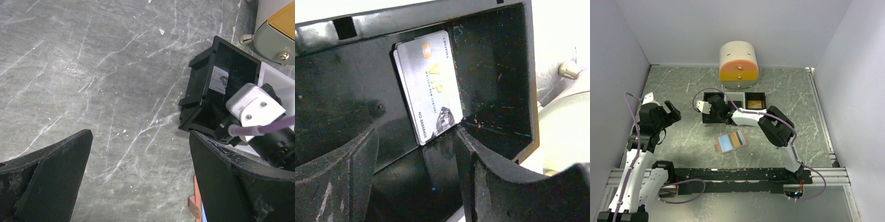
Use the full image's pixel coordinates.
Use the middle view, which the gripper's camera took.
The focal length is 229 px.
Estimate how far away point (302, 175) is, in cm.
7.8
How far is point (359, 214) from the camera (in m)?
0.108
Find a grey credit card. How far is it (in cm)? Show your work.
Pixel: (426, 85)
Opposite edges: (418, 38), (445, 130)
Apparent size = √((445 - 418)² + (130 - 38)²) = 96 px
Physical size ≈ 8.6 cm
Distance = focal length × physical size / apparent size = 229 × 8.6 / 96 = 20.5 cm
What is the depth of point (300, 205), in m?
0.058
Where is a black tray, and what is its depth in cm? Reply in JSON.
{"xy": [490, 79], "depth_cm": 17.9}
